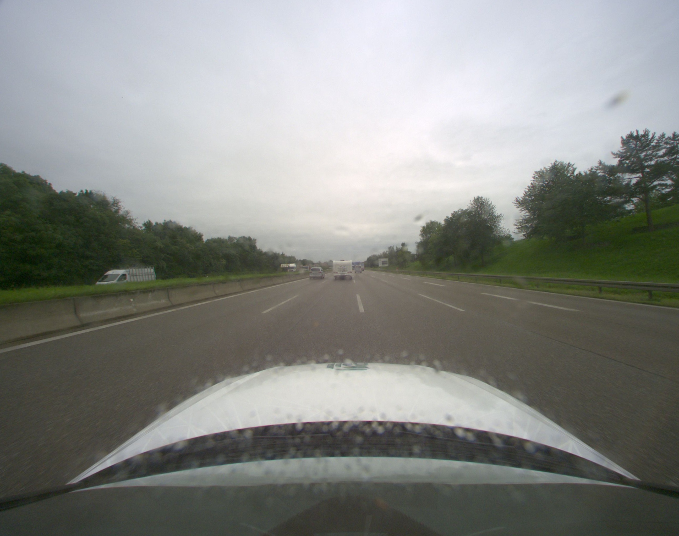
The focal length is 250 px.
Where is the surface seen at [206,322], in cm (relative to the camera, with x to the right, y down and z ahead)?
(-403, 162, 745)

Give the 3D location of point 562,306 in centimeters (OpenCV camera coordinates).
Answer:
(798, 144, 928)

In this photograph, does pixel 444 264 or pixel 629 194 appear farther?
pixel 444 264

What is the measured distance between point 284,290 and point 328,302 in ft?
25.1

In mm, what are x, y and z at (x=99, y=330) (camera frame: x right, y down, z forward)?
(-6154, 1596, 6396)

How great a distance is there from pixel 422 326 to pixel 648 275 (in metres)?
23.5

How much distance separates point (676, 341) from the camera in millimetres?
4971

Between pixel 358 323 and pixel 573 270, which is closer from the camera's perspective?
pixel 358 323

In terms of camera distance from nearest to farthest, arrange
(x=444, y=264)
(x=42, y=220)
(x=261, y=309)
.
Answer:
(x=261, y=309)
(x=42, y=220)
(x=444, y=264)

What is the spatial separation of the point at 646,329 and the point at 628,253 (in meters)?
24.2

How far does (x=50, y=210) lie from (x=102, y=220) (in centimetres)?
543

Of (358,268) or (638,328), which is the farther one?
(358,268)

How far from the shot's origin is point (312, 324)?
696 centimetres

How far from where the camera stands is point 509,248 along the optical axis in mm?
47287

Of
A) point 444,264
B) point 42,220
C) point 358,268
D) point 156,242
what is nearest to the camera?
point 42,220

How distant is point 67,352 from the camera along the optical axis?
4.74m

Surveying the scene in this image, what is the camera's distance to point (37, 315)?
6155 mm

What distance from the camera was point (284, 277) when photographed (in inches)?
1130

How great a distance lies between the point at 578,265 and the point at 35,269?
195ft

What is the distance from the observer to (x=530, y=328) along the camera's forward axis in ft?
20.1

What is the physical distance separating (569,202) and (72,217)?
63.4m

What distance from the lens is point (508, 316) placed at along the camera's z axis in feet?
25.3

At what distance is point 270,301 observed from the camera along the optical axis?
39.9ft
